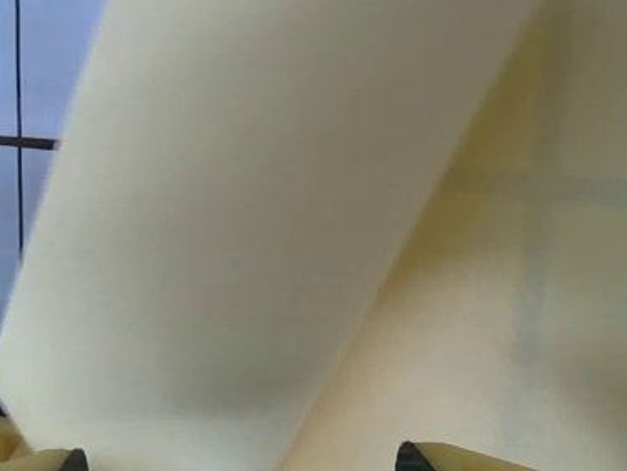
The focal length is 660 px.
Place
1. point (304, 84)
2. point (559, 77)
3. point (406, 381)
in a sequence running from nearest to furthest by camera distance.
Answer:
point (304, 84) < point (559, 77) < point (406, 381)

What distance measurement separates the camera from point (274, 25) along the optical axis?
3.33 inches

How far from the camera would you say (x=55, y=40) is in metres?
0.214

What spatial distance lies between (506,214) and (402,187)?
0.032m

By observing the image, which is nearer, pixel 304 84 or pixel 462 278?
pixel 304 84

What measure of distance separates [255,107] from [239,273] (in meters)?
0.024

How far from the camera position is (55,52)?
0.705 feet

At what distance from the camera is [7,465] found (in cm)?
7.9

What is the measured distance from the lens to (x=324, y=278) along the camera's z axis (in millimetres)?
96

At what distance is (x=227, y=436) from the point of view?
0.110m

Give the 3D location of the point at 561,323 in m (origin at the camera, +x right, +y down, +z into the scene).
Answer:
(0.039, 0.014, 0.110)

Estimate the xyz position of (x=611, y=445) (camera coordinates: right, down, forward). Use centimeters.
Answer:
(4.5, 3.2, 10.7)

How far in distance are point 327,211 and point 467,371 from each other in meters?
0.048

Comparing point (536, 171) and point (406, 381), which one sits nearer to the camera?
point (536, 171)

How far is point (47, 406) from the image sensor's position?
0.117 m

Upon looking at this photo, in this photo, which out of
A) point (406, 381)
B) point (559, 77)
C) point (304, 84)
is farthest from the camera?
point (406, 381)

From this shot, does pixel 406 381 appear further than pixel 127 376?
Yes

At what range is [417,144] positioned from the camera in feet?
0.288

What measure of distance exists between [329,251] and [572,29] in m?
0.051

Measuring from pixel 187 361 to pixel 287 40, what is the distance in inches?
2.03

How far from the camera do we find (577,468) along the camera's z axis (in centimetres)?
11.0

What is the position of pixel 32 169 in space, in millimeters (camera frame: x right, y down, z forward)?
(-105, -25, 234)

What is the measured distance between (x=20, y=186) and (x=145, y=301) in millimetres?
169
